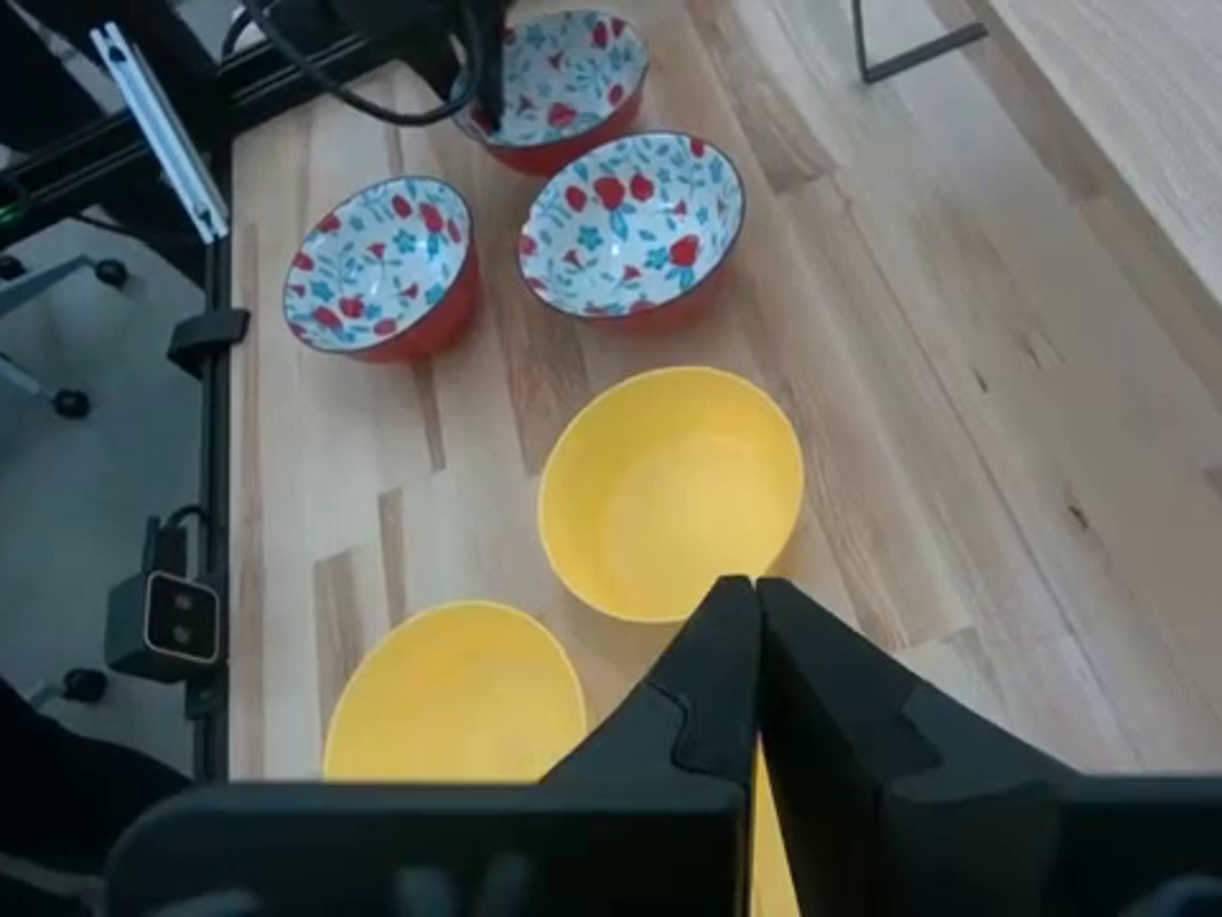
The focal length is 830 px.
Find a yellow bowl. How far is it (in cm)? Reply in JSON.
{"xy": [673, 485], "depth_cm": 40.4}
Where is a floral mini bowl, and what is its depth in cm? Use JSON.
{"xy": [383, 284], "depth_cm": 50.9}
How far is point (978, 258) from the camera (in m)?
0.413
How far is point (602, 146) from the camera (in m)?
0.451
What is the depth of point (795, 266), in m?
0.443
